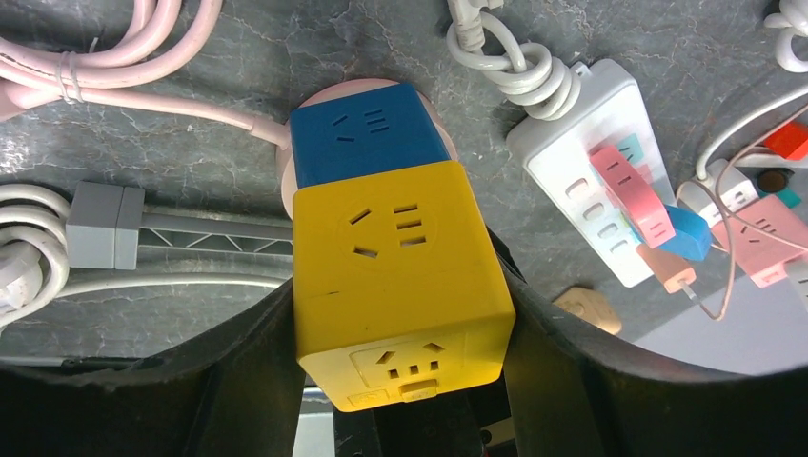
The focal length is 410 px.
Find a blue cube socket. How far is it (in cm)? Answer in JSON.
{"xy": [363, 133], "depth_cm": 15.9}
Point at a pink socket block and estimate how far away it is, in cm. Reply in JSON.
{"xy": [635, 197], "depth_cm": 23.3}
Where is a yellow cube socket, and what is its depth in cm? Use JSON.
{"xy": [405, 314], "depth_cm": 11.0}
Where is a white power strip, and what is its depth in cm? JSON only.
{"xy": [607, 121], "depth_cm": 24.9}
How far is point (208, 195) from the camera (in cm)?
23.9
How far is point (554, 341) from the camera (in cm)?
8.8
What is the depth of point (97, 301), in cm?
27.5
